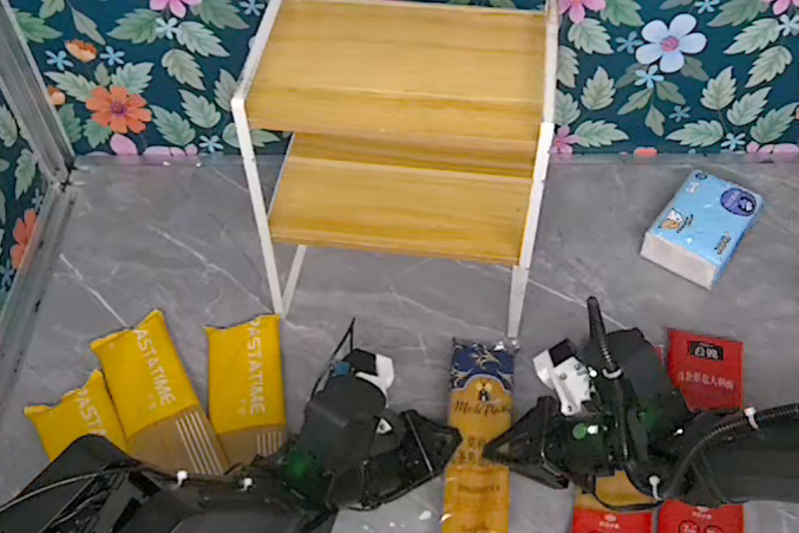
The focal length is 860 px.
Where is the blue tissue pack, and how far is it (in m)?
(706, 223), 1.088 m
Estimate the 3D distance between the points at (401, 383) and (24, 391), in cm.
44.5
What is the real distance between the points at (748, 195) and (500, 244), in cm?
38.5
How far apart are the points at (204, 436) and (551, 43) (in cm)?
55.1
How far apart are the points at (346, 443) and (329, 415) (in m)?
0.037
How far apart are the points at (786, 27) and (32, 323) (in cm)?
102.7
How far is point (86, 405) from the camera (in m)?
0.969
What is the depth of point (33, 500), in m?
0.495
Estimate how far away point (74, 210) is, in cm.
120.2
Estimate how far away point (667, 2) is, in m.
1.080
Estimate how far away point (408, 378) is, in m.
1.016
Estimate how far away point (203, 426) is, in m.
0.946
